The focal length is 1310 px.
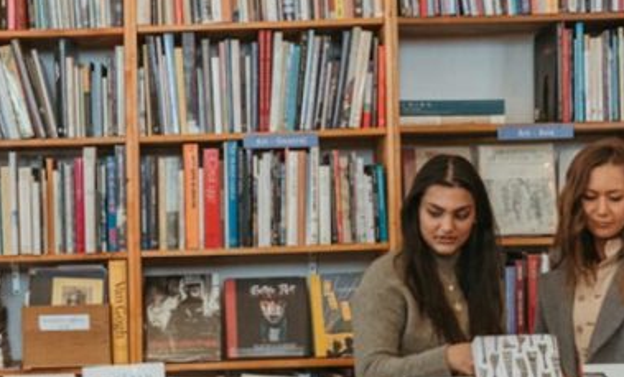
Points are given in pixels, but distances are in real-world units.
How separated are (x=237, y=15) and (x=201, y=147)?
1.57ft

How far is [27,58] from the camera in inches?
174

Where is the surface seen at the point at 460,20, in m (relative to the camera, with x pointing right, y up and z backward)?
(0.50, 0.57, -4.45)

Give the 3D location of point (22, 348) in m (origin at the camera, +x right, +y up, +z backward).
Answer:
(-0.99, -0.55, -4.45)

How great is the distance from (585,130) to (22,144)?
1.92m

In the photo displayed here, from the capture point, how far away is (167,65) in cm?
441

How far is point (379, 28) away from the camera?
14.7ft

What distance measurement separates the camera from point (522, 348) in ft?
7.86

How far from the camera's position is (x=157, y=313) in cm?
446

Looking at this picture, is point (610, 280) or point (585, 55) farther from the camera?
point (585, 55)

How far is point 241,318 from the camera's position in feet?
14.8

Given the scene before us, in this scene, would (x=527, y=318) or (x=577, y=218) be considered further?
(x=527, y=318)

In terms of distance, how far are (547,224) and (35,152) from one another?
1811 mm

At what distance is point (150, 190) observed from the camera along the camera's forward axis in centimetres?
441

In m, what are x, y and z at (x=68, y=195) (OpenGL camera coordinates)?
(-0.83, -0.02, -4.40)

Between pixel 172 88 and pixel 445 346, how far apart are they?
162 cm

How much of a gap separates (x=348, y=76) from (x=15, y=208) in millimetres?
1218

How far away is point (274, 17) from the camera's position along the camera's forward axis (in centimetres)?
444

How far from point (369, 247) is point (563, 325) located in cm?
126

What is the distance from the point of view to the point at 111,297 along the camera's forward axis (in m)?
4.39
